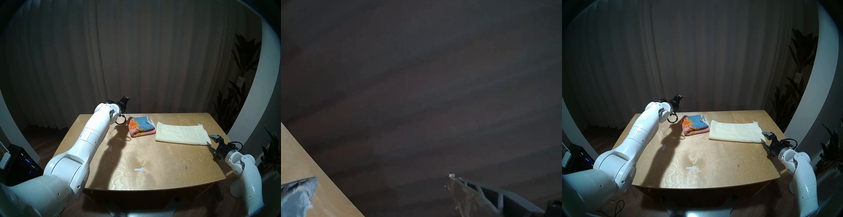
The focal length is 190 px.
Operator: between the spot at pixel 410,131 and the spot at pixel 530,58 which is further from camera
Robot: the spot at pixel 410,131
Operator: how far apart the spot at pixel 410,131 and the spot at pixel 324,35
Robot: 53.7 cm
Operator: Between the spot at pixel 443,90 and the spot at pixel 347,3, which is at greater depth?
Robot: the spot at pixel 443,90
